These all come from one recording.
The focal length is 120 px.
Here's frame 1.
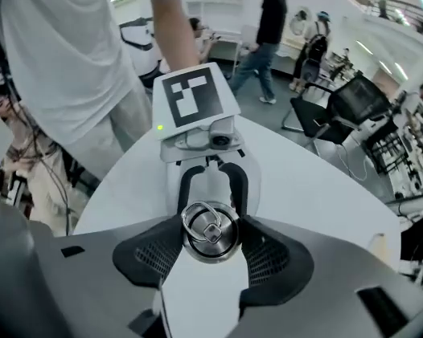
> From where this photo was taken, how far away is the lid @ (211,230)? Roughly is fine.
About 9 cm
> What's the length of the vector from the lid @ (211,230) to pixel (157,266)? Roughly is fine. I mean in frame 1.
About 5 cm
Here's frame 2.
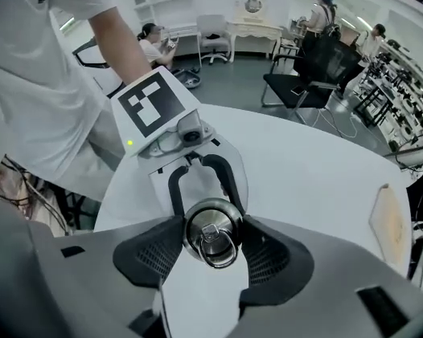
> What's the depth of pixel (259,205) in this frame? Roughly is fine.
About 23 cm
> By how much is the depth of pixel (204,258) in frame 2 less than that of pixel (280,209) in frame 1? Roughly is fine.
13 cm
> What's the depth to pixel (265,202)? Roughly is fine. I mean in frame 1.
About 24 cm
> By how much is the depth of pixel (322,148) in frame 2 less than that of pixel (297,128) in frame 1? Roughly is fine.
103 cm
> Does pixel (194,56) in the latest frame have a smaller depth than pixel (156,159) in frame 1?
No
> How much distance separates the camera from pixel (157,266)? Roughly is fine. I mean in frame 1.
About 7 cm
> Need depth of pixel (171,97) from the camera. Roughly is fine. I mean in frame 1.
About 11 cm
